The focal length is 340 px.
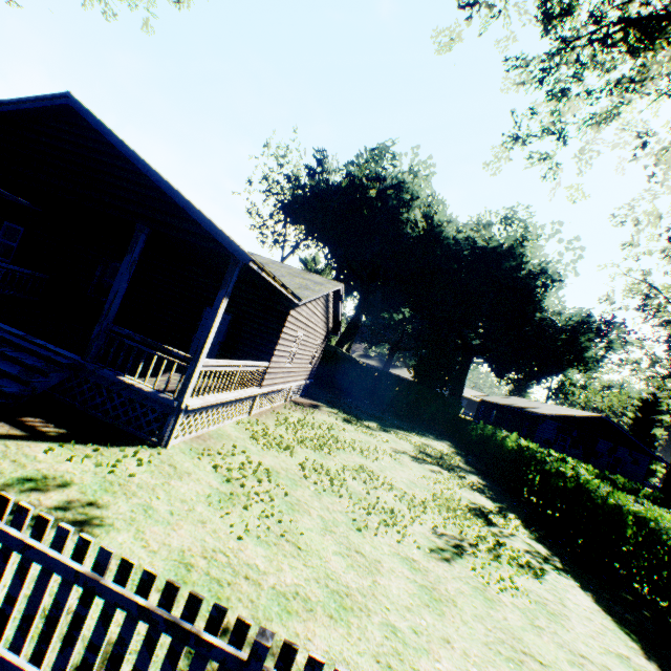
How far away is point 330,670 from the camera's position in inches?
146

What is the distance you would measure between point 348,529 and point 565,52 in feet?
52.1

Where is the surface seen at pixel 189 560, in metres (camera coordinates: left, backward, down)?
(1.96, -4.50, 3.01)

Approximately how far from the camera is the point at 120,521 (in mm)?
4723

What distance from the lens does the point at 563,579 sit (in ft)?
27.5

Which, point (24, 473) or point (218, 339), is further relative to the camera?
point (218, 339)

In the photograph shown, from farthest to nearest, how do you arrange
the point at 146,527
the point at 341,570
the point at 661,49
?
the point at 661,49, the point at 341,570, the point at 146,527

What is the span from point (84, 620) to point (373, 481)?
8.50m

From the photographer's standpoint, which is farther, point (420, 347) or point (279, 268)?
point (420, 347)

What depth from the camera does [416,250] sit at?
135 ft

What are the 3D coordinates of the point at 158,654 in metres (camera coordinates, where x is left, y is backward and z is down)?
(1.69, -3.21, 3.05)

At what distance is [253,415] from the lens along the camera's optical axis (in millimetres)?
12508

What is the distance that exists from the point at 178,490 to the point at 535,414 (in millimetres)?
35649

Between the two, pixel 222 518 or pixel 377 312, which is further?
pixel 377 312

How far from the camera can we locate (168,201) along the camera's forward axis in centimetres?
784

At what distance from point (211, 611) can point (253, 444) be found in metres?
7.32

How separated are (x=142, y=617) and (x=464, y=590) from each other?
6030 mm

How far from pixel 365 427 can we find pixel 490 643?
13469 millimetres

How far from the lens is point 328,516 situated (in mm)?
7098

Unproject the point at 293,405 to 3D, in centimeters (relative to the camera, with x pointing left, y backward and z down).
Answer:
(214, -1689, 351)

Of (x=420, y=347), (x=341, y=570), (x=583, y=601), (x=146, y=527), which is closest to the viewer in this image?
(x=146, y=527)

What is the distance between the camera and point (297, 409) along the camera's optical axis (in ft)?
54.1

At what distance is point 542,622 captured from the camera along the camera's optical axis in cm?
616
